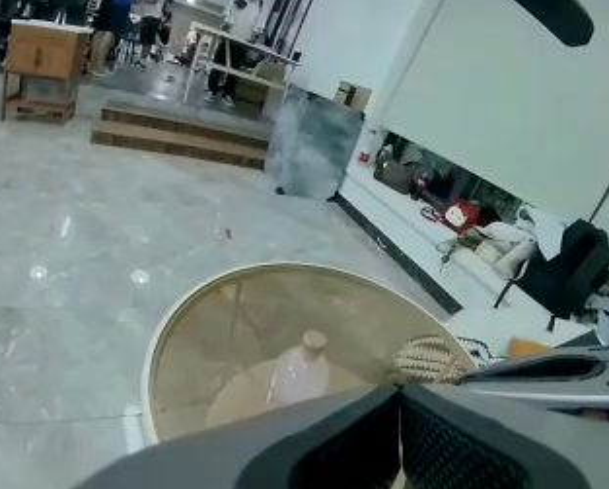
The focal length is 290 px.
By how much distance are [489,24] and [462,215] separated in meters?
1.369

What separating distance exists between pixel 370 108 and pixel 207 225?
5.011ft

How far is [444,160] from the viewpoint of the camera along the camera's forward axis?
2.085 m

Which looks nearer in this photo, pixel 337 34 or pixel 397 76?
pixel 397 76

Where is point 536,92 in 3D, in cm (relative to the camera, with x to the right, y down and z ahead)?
(125.6, -89.3, 120.4)

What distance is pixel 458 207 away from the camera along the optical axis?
5.214 feet

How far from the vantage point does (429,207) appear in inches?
71.50

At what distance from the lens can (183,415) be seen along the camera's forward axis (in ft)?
1.376

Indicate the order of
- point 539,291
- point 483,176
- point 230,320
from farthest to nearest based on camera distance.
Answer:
point 483,176, point 539,291, point 230,320

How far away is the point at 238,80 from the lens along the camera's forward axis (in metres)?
3.474

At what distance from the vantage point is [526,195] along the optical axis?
1295mm

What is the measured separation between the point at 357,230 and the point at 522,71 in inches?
61.04

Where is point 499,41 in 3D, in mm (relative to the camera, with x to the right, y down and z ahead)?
(1165, -1343, 1379)

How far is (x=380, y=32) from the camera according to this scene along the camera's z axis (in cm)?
213.1

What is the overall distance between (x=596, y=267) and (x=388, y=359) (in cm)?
91.4

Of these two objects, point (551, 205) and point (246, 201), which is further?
point (246, 201)

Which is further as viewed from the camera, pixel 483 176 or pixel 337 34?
pixel 337 34

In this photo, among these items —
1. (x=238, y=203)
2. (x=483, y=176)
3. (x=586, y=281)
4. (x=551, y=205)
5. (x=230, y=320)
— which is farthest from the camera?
(x=238, y=203)

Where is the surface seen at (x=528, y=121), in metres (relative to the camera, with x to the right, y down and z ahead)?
(1.221, -0.718, 1.261)

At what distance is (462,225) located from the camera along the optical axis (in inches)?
60.86

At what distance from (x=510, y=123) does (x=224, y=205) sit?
5.913ft

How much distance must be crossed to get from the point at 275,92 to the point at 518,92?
117.42 inches

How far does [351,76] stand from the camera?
2.434m
